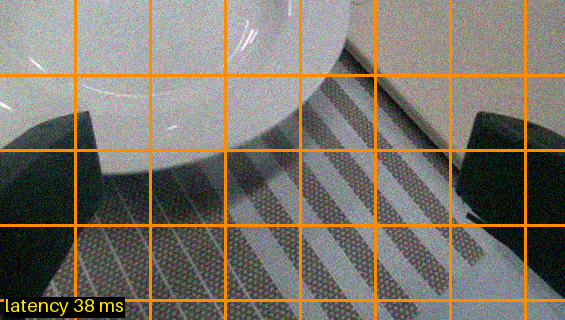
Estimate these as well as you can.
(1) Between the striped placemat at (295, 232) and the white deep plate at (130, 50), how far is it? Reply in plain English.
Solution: Looks like 0.128 m.
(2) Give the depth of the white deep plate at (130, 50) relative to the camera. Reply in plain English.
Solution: Roughly 0.186 m.
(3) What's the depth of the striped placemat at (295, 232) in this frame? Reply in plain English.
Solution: Depth: 0.163 m.
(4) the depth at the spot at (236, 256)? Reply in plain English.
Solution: Close to 0.154 m.
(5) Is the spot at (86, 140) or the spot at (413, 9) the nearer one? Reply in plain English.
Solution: The spot at (86, 140) is the nearer one.
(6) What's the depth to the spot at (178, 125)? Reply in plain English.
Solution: It's roughly 0.144 m from the lens.
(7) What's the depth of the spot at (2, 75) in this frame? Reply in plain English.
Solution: Around 0.146 m.
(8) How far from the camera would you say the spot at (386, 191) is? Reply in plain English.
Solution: Close to 0.181 m.
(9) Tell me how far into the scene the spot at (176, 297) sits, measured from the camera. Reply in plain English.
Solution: The depth is 0.143 m.
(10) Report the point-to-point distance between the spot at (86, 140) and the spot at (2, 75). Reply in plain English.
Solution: It's about 0.108 m.
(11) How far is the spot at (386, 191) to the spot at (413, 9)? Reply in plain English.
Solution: My estimate is 0.133 m.
